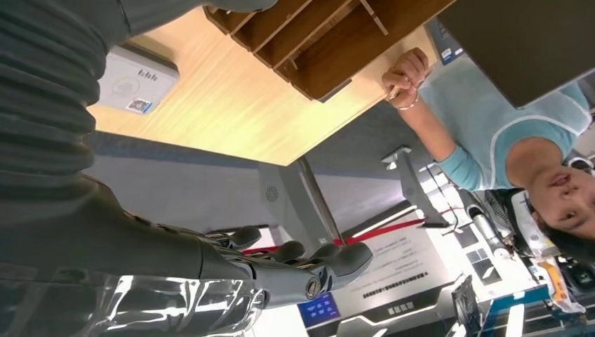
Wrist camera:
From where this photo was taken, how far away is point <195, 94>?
0.45 meters.
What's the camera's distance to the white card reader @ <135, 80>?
0.35 meters.
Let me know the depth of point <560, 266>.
1.73 meters.
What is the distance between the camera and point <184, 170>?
2.19 meters.
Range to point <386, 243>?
7.05 meters.
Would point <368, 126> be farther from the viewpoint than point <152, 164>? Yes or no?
Yes.
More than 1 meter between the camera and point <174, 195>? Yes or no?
Yes.
